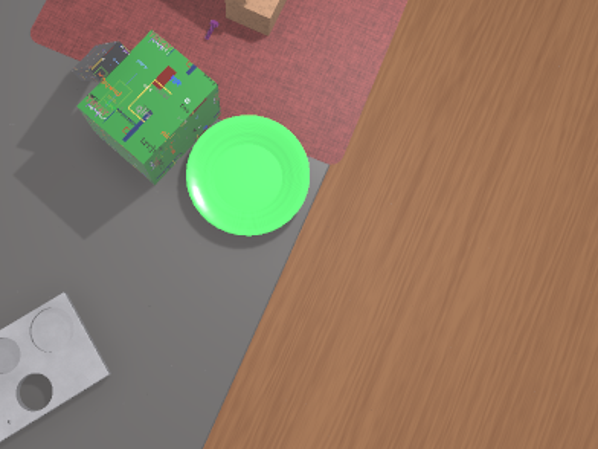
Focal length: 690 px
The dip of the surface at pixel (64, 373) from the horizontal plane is 0°.
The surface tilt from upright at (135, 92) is 90°.
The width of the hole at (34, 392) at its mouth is 4 centimetres.
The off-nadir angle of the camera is 11°.
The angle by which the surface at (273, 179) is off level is 1°.
